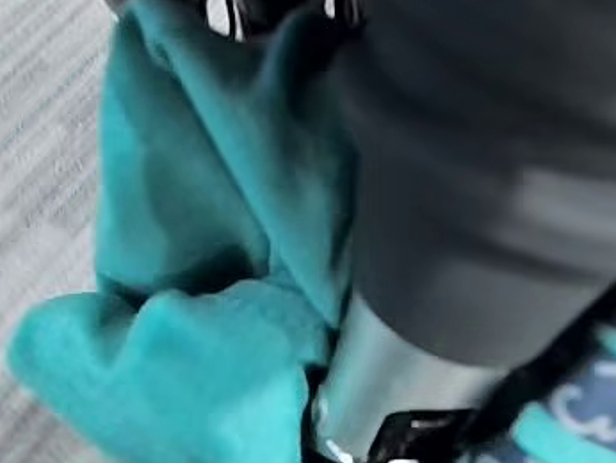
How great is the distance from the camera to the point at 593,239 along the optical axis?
7.8 cm

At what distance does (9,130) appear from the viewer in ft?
2.296

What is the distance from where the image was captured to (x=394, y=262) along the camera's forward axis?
83 mm

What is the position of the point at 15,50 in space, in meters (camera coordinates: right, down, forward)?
(-0.389, -0.237, 0.747)

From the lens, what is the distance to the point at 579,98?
0.262 ft

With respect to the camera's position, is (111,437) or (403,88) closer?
(403,88)

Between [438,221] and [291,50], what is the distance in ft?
0.130

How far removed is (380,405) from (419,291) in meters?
0.022

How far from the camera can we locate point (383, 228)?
0.270ft

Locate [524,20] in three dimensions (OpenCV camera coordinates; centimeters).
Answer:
(3.0, -2.9, 7.7)

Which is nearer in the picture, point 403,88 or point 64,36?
point 403,88

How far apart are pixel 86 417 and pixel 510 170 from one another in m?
0.089

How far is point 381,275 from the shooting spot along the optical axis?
3.36 inches

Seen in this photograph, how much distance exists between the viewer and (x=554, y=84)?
80 mm

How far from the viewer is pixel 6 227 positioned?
647mm

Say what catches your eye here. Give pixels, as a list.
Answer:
- bunched teal cloth [207, 378]
